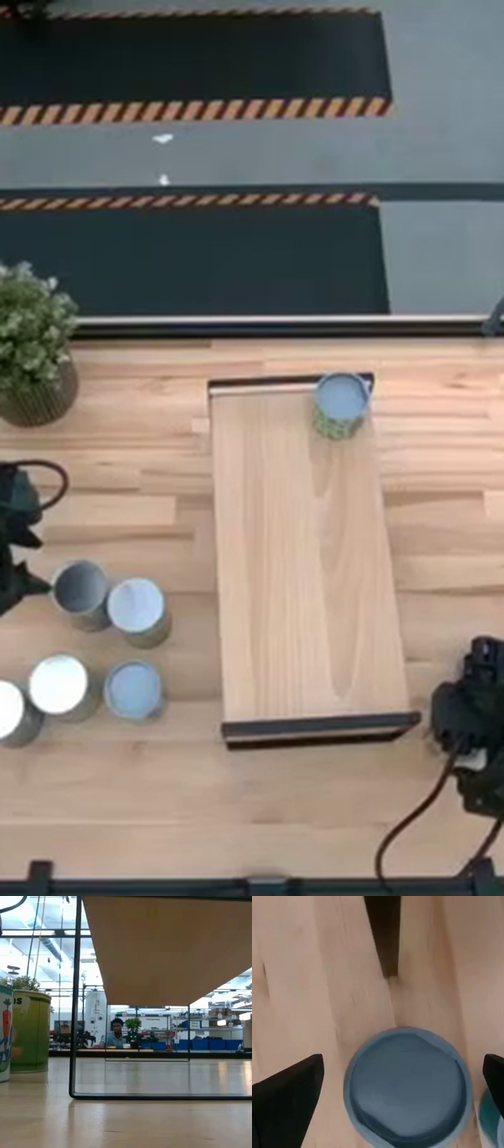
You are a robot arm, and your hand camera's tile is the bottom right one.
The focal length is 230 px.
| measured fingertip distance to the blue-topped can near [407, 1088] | 1.9cm. |
